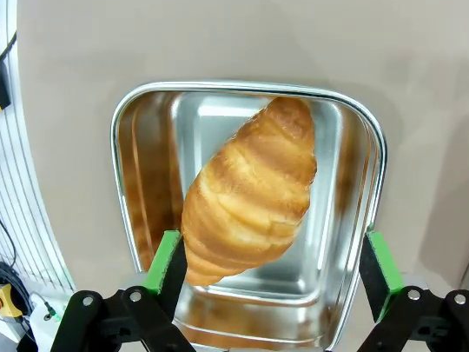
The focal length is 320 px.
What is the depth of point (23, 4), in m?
0.171
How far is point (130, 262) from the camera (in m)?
0.243
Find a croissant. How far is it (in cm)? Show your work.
Location: (251, 187)
Edge pixels: (211, 158), (294, 239)
Apparent size = √((294 − 211)² + (239 − 158)²) = 116 px
Real size ≈ 6.2 cm
Distance from the camera = focal length × real size ÷ apparent size = 320 × 6.2 ÷ 116 = 17.1 cm
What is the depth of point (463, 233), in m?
0.200
